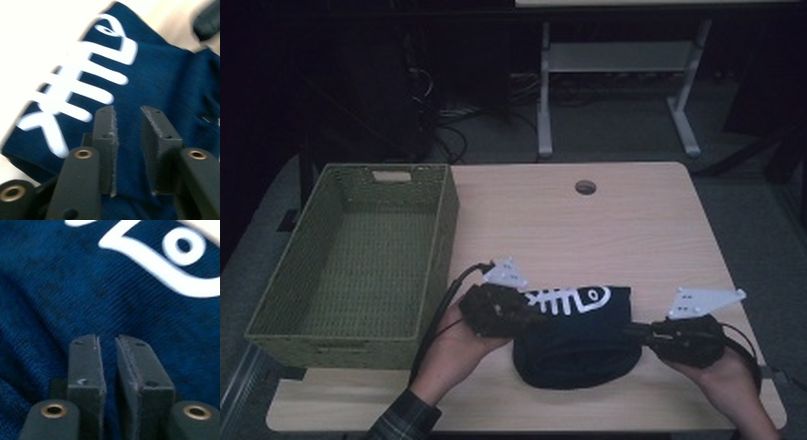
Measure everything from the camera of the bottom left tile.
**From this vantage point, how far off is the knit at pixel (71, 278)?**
Approximately 0.136 m

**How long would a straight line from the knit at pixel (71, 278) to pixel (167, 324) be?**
Approximately 0.046 m

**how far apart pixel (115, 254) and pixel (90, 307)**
Approximately 0.032 m

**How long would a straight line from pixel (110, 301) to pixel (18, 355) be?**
Approximately 0.044 m

